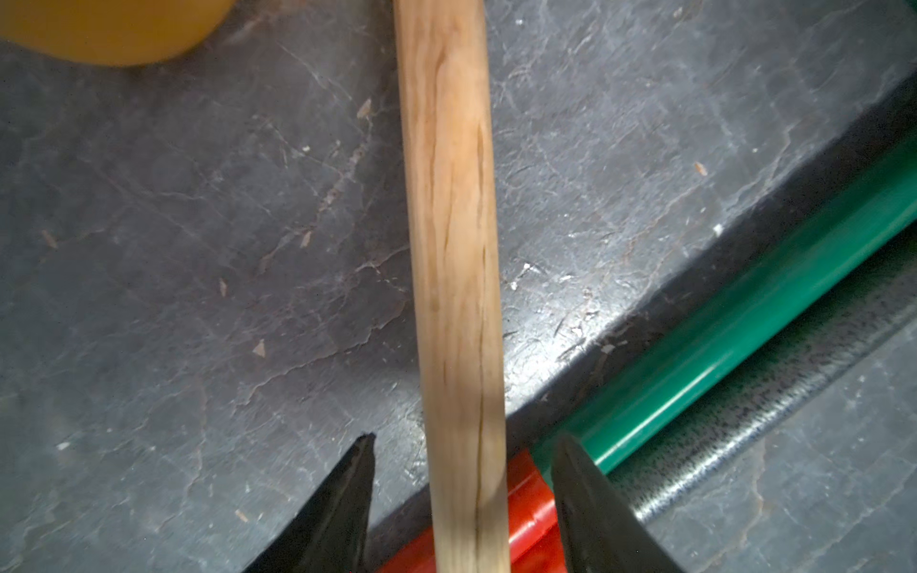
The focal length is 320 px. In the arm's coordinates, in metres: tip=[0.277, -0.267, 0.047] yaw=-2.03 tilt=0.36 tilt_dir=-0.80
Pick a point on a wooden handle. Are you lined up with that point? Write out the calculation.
Wooden handle: at (455, 247)
Where the gripper would land: (461, 461)
Error right in the picture ~ -0.001 m
Error up in the picture ~ 0.060 m
Picture right, in the arm's axes = (cos(yaw), sin(yaw)) = (cos(-2.03), sin(-2.03)) = (-0.443, -0.896)
Picture up, in the arm's axes = (-sin(yaw), cos(yaw)) = (0.896, -0.443)
Move = error right * picture right + error up * picture up = -0.001 * (-0.443, -0.896) + 0.060 * (0.896, -0.443) = (0.054, -0.026) m
New position = tip + move = (0.277, -0.267) + (0.054, -0.026) = (0.331, -0.293) m
Distance to move = sqrt(0.054**2 + (-0.026)**2) = 0.060 m
Lined up (within 0.02 m)? 0.060 >= 0.02, so no
